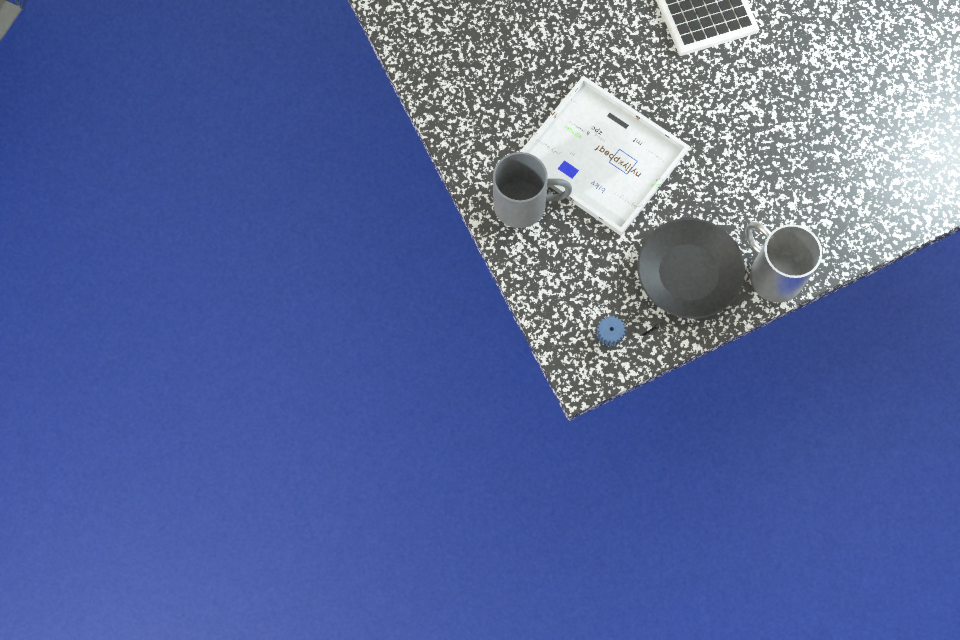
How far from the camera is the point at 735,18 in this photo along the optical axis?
6.076ft

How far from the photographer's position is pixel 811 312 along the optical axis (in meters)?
2.665

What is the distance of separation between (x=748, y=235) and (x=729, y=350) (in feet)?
3.174

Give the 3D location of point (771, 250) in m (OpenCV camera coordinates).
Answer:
(0.423, -0.101, 1.731)

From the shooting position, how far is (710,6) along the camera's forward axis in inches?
73.08

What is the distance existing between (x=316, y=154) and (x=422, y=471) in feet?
2.618

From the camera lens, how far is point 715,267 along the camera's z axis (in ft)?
5.702

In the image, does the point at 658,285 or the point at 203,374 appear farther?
the point at 203,374

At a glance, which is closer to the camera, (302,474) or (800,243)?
(800,243)

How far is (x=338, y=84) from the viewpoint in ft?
9.399

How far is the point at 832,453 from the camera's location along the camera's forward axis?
8.422ft

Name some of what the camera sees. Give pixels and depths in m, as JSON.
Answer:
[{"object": "gear", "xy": [611, 331], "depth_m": 1.694}, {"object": "plate", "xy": [691, 268], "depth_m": 1.738}]

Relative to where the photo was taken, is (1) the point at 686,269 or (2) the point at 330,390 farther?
(2) the point at 330,390

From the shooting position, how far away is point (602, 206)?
1772 millimetres

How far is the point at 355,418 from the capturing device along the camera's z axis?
261.2 cm

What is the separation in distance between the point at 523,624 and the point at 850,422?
830 millimetres

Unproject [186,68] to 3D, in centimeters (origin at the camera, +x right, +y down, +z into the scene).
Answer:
(-71.0, -60.8, 288.7)

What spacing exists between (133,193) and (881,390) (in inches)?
69.09
